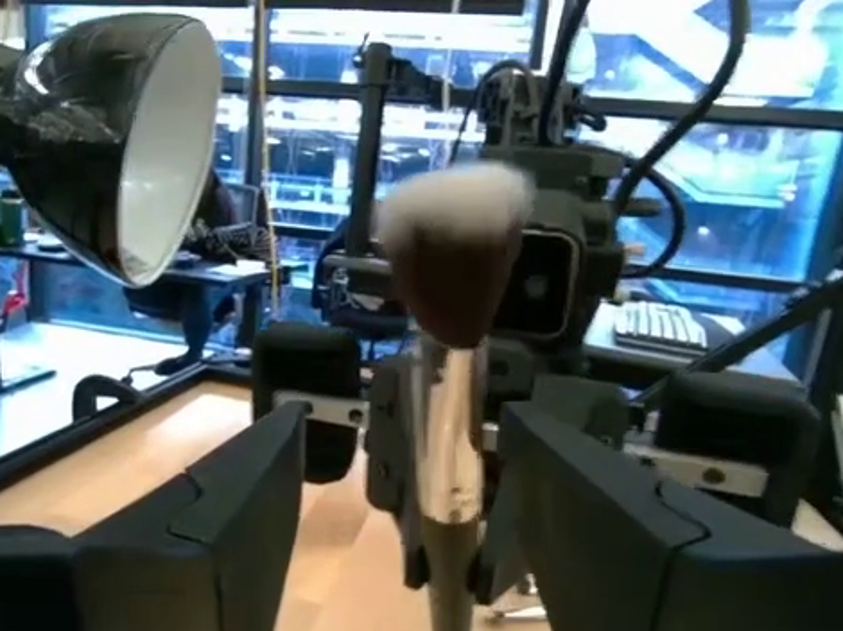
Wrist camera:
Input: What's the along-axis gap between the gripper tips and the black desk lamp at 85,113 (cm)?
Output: Approx. 17.1 centimetres.
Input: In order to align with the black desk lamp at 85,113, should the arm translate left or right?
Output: Left, no doubt.
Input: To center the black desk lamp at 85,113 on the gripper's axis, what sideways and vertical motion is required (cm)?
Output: Move the gripper 12.8 centimetres left and 5.7 centimetres up.
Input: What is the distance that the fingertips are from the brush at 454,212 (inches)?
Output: My estimate: 1.8 inches.
